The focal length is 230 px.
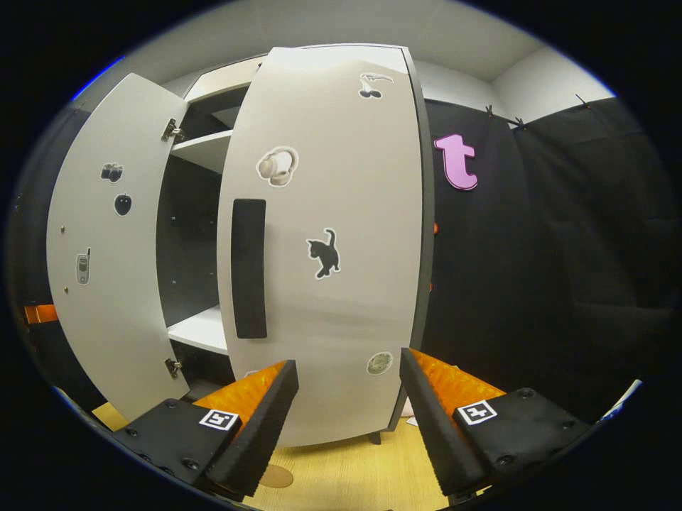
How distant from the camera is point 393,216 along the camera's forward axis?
0.31 meters

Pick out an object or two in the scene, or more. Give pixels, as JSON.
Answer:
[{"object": "matt dark handle", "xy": [249, 267]}]

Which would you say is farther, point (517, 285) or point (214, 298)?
point (517, 285)

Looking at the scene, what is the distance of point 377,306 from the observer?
12.43 inches

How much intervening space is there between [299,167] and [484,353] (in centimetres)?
111.3

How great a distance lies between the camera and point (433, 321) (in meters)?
0.85

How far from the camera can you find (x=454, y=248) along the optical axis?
0.83 m

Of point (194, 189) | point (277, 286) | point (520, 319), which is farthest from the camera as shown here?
point (520, 319)

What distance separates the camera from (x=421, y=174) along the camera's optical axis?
0.31m

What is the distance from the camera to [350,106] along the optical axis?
0.29m

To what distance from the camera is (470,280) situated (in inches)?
32.51

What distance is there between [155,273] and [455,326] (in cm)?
104.1

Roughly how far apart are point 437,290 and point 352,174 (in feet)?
2.37

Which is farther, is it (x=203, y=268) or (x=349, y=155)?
(x=203, y=268)

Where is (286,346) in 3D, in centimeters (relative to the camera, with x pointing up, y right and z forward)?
(-15.0, -7.9, 29.9)

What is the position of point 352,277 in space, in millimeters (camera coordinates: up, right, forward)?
(-34, 15, 309)

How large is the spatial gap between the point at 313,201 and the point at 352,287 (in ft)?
0.47

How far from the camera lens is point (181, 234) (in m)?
0.45
